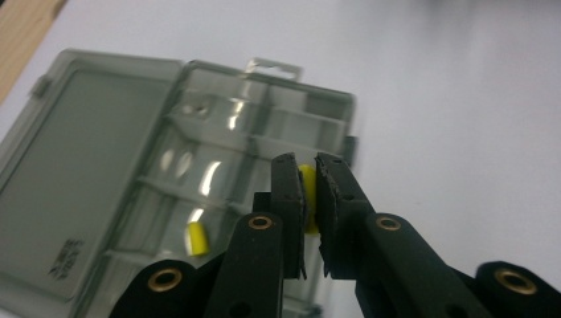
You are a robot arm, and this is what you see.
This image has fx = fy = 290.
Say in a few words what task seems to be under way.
sorting small pieces into a compartment box
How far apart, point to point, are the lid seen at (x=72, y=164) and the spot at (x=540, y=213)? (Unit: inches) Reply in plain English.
Roughly 14.9 inches in a straight line.
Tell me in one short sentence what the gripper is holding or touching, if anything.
The gripper is holding a small yellow object between its black fingers.
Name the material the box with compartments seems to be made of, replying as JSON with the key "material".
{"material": "clear plastic"}
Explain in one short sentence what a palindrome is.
A palindrome is a word or phrase that reads the same forwards and backwards.
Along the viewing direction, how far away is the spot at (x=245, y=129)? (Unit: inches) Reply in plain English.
9.7 inches or so.
